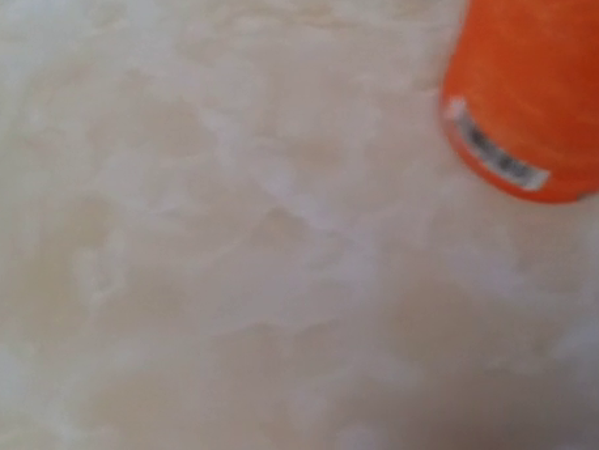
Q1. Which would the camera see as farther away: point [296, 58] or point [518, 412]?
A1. Point [296, 58].

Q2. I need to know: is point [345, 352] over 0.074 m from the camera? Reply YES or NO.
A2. YES.

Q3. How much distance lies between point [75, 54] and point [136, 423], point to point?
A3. 0.102 m.

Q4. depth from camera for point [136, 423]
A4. 0.144 m.

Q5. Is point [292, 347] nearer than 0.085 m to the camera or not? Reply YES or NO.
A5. NO.

